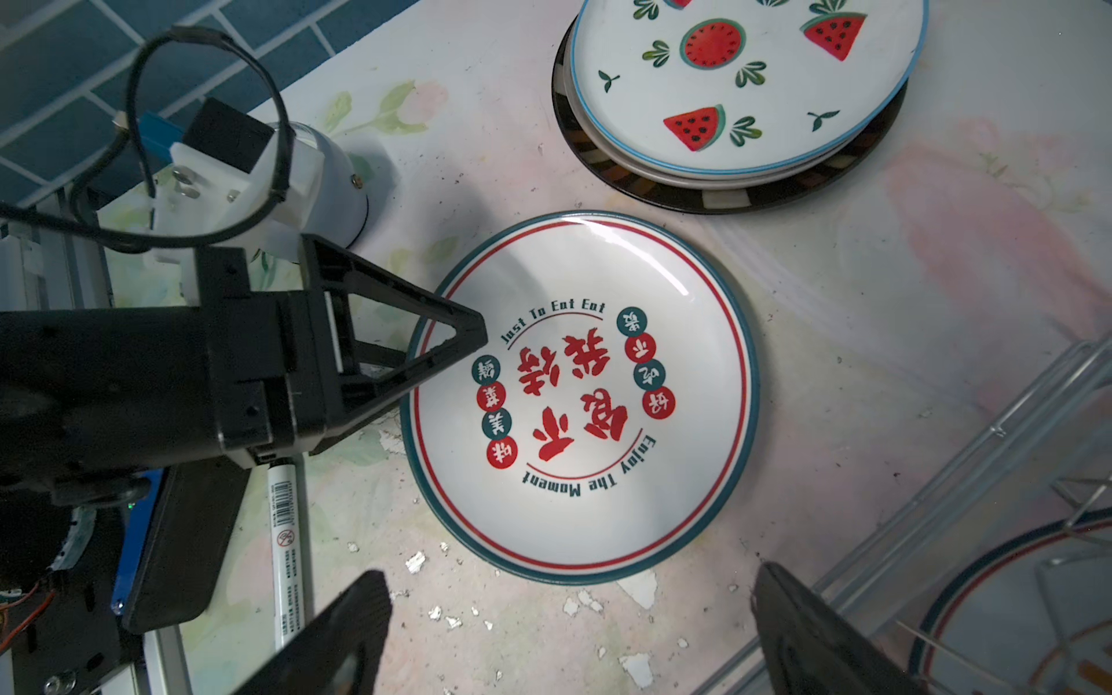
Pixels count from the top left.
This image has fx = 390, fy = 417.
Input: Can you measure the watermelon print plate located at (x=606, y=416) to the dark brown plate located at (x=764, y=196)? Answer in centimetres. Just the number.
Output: 15.2
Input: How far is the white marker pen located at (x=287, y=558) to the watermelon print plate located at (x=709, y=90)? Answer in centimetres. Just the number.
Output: 37.5
